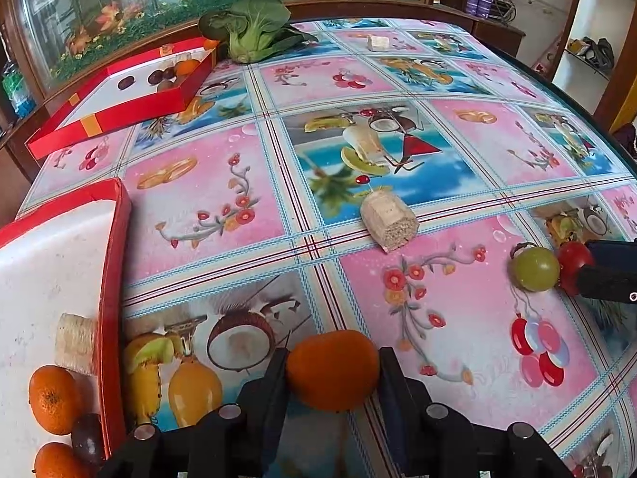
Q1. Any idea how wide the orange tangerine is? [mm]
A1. Just about 33 millimetres.

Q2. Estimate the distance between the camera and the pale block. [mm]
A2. Roughly 310 millimetres.

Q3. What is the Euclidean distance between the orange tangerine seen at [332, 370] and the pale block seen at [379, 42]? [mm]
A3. Estimated: 428 millimetres.

